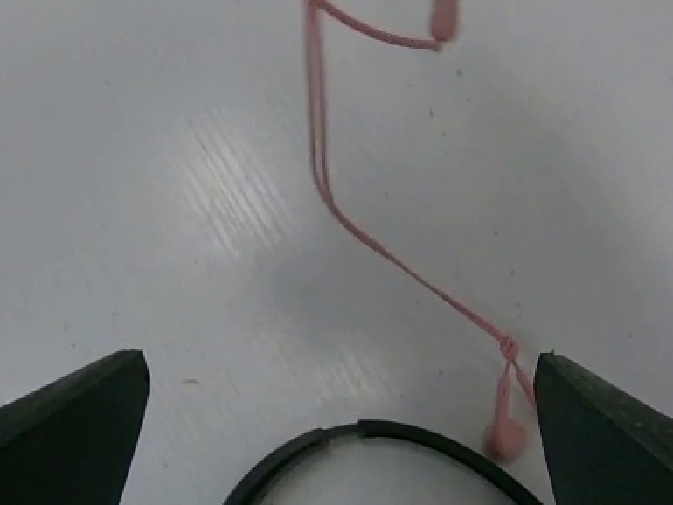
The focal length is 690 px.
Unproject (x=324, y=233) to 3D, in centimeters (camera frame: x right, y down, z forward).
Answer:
(-0.5, -0.8, 29.2)

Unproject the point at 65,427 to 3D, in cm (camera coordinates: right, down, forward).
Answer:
(-4.4, 2.9, 11.2)

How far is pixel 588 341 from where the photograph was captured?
0.270 meters

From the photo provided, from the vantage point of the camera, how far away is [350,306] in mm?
281

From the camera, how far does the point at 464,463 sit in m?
0.249

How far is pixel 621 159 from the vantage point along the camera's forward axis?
0.963 ft

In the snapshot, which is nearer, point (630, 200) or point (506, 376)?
point (506, 376)

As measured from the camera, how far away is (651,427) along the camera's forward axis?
98 mm

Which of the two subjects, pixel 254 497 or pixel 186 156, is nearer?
pixel 254 497

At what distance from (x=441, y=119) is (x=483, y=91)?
2.4 centimetres

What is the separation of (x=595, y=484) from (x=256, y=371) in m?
0.183

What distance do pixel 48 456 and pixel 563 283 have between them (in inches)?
8.70

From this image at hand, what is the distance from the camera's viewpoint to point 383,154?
11.87 inches

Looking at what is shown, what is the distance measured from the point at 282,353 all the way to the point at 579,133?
0.525 feet

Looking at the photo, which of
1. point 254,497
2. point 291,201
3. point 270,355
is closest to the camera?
point 254,497

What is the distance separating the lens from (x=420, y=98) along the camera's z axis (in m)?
0.309

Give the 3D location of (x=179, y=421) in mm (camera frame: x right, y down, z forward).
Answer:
(-62, 67, 271)

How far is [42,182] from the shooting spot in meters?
0.308

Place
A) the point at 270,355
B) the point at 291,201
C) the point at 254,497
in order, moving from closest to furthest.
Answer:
the point at 254,497 → the point at 270,355 → the point at 291,201

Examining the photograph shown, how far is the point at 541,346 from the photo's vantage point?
271 millimetres

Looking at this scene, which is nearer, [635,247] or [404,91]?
[635,247]

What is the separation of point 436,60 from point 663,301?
145 mm

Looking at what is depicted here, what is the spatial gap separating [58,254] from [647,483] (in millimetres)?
264
